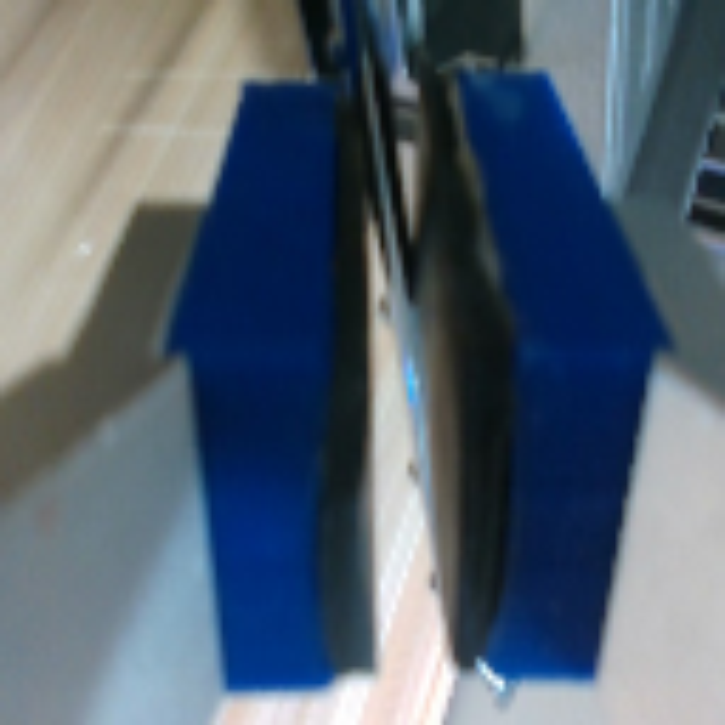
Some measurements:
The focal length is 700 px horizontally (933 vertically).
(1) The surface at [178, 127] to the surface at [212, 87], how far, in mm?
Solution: 14mm.
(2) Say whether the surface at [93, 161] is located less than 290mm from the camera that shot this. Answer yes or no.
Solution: Yes.
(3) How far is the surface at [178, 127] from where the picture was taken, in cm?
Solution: 18.3cm.
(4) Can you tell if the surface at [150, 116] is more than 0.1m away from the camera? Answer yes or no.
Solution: Yes.
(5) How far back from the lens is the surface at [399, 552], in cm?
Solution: 39.0cm.
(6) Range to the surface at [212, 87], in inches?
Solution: 7.5in.
